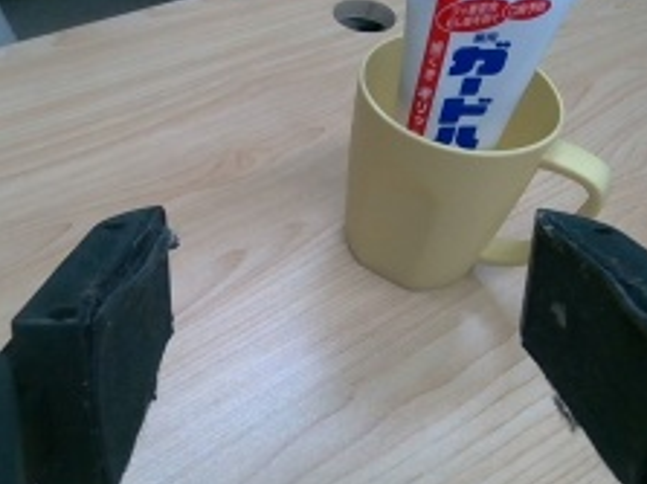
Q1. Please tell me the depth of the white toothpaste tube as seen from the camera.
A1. 23.2 cm

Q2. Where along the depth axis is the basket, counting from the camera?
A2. basket not found

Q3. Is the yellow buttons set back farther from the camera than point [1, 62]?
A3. not visible

